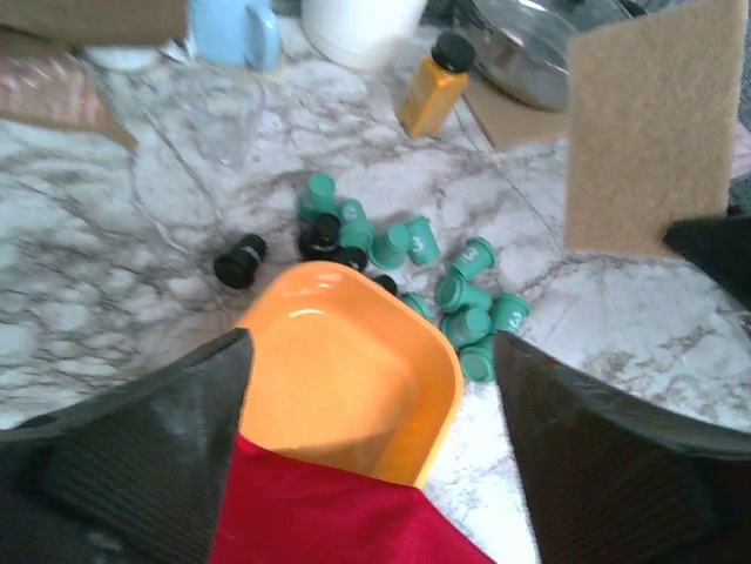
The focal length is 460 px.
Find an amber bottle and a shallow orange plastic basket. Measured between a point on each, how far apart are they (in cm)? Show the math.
Amber bottle: at (439, 81), depth ≈ 45.3 cm
Shallow orange plastic basket: at (356, 387), depth ≈ 38.4 cm
Gap across the image ≈ 29.7 cm
Depth gap = 45.3 - 38.4 = 6.9 cm
Distance = √(gap across the image² + depth gap²) = √(29.7² + 6.9²) = 30.5 cm
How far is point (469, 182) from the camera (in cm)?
52.3
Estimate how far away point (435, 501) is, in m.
0.367
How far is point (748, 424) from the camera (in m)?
0.502
